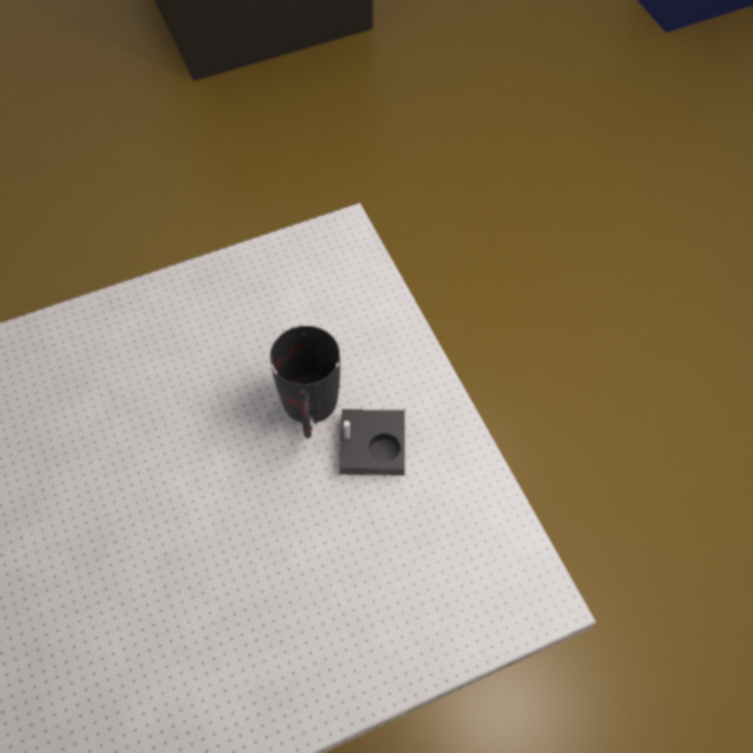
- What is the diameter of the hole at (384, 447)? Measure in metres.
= 0.042
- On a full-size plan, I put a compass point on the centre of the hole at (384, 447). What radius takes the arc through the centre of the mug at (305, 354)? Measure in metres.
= 0.131
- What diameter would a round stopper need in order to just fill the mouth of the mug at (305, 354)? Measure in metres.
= 0.087
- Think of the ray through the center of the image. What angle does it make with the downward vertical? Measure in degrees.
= 30
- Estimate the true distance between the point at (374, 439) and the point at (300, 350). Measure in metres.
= 0.154
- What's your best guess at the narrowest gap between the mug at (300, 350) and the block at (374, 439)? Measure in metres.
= 0.010
